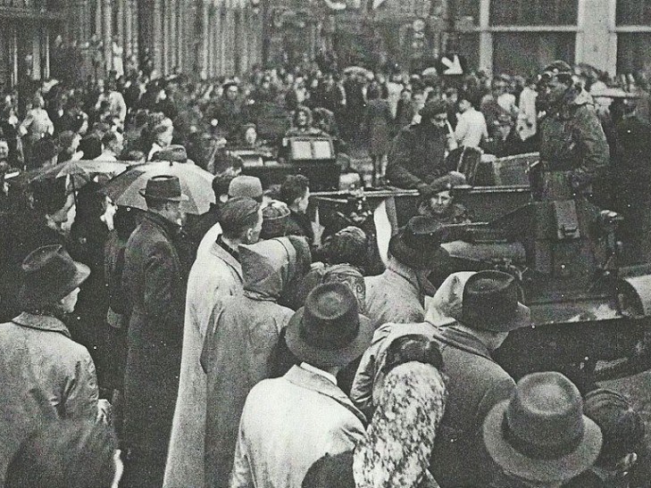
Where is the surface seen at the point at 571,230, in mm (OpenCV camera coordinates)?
(1730, -94, 7034)

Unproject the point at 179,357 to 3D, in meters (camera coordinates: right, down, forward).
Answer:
(-0.84, 0.65, 5.73)

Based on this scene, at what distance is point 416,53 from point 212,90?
4.62m

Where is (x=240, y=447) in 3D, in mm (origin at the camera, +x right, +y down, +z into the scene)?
(-293, 703, 3450)

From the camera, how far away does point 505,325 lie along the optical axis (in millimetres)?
3633

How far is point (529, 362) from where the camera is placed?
6453mm

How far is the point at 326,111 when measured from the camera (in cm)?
1792

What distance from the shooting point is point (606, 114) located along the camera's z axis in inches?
437

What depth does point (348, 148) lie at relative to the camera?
62.9ft

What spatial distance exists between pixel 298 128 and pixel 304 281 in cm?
1073

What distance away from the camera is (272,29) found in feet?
73.7

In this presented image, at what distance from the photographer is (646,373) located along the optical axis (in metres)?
7.46

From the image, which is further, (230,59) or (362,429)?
(230,59)

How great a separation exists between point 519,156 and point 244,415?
690 cm

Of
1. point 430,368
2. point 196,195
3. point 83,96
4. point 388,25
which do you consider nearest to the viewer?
point 430,368

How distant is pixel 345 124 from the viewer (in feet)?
69.0

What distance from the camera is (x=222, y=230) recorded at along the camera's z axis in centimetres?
523

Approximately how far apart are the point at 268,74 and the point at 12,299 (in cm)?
1674

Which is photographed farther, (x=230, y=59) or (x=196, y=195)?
(x=230, y=59)

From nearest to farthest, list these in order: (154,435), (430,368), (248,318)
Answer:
(430,368) → (248,318) → (154,435)

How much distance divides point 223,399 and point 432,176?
502 cm

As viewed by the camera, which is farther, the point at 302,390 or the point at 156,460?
the point at 156,460

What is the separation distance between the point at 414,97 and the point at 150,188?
1294cm
